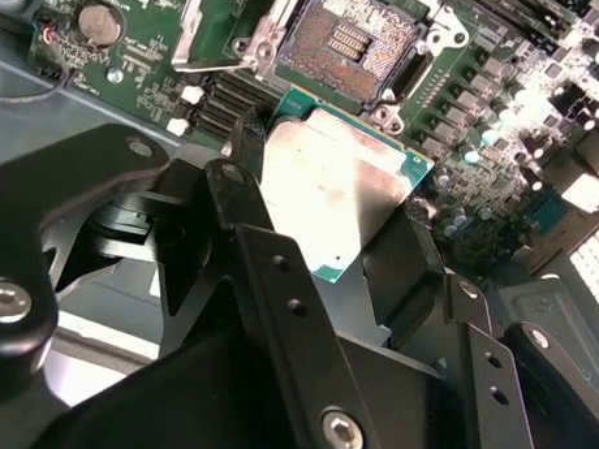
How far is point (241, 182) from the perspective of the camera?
11.7 cm

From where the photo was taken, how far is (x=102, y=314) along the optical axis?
0.563 ft

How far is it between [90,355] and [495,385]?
135 mm

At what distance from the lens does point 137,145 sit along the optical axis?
106 mm

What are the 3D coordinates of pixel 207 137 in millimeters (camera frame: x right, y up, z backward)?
(-52, 49, -287)

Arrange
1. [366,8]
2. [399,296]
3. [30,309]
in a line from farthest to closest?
[366,8]
[399,296]
[30,309]

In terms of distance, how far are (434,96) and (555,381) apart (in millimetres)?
198

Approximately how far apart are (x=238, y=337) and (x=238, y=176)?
0.05 m

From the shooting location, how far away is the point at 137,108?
11.00 inches

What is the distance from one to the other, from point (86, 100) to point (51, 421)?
0.798ft

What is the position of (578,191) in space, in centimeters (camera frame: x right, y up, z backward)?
(14.8, 1.7, -27.5)

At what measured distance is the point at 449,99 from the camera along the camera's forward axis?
274 millimetres

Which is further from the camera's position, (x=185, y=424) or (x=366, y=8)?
(x=366, y=8)

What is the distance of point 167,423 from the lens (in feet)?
0.21

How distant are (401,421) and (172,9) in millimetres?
230

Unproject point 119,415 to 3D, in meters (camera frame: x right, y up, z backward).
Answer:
(-0.021, -0.023, -0.061)

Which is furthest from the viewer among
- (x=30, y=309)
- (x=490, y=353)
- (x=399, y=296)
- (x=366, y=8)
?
(x=366, y=8)

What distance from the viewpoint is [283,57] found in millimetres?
258

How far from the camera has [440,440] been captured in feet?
0.27

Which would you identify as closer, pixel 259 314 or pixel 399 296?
pixel 259 314

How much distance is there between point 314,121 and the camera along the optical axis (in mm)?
150

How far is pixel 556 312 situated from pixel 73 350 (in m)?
0.23

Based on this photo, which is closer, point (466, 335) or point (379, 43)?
point (466, 335)
